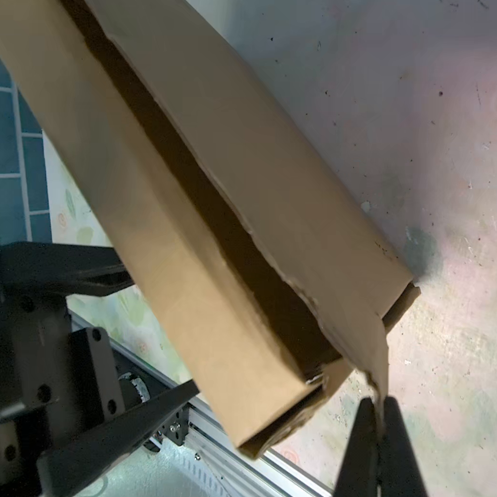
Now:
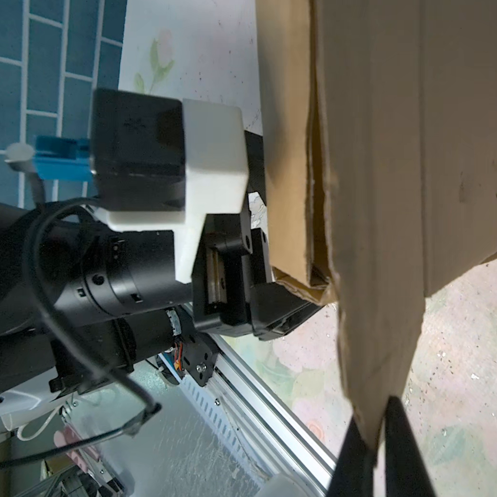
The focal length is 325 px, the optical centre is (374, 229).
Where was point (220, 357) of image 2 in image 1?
[192, 411]
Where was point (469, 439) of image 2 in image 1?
[417, 421]
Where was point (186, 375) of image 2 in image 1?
[164, 440]
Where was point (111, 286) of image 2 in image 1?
moved
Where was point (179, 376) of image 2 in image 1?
[158, 442]
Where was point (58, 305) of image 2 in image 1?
moved
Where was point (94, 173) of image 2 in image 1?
moved
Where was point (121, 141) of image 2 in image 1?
moved
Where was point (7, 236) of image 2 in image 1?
moved
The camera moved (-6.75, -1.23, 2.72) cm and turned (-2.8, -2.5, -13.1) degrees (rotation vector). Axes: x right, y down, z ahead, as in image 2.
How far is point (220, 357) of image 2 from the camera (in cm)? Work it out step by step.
Same point in image 1: (192, 411)
Lens distortion: small, but non-square pixels can throw off triangulation
Depth by eye ≈ 45.2 cm
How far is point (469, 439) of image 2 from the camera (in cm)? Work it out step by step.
Same point in image 1: (417, 421)
Lens distortion: small, but non-square pixels can throw off triangulation
Depth by eye ≈ 28.6 cm
